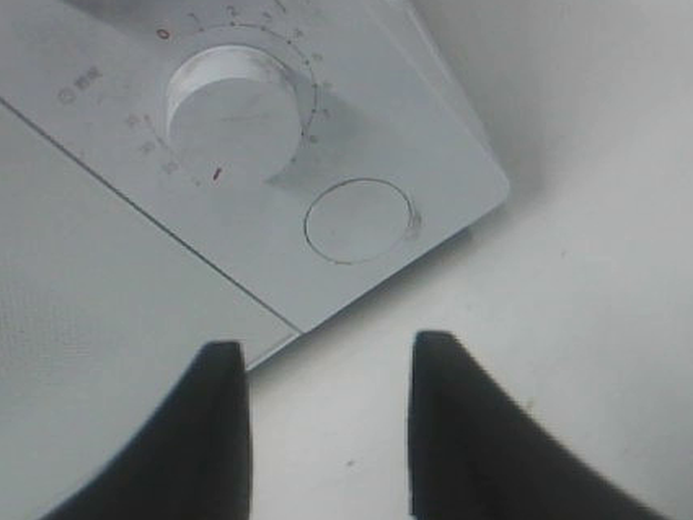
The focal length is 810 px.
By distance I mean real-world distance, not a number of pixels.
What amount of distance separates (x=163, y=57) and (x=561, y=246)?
5.63 inches

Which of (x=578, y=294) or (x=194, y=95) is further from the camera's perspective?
(x=578, y=294)

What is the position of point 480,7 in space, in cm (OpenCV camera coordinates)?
(6.5, -12.2, 38.8)

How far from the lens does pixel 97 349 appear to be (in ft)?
0.930

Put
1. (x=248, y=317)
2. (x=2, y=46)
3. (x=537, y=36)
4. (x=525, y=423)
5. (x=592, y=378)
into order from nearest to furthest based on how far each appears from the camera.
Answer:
(x=525, y=423) < (x=2, y=46) < (x=592, y=378) < (x=248, y=317) < (x=537, y=36)

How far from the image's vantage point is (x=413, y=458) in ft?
0.386

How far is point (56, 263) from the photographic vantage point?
255 mm

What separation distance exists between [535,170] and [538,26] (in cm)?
9.0

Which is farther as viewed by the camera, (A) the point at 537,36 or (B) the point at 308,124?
(A) the point at 537,36

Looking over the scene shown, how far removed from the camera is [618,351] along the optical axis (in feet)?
0.789

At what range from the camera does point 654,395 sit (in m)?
0.227

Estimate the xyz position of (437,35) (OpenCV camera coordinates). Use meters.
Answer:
(0.045, -0.110, 0.392)

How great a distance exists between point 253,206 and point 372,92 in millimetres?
52

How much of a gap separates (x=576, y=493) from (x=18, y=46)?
7.21 inches

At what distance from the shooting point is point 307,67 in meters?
0.224

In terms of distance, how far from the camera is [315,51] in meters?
0.221

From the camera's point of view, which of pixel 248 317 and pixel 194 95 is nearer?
pixel 194 95

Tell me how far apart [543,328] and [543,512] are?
190mm

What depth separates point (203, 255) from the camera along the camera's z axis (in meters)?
0.263

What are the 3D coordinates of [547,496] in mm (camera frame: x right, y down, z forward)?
(18, 21, 76)

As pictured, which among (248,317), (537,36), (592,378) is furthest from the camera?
(537,36)

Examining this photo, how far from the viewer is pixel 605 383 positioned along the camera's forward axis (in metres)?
0.237

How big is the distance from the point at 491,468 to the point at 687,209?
0.202 metres
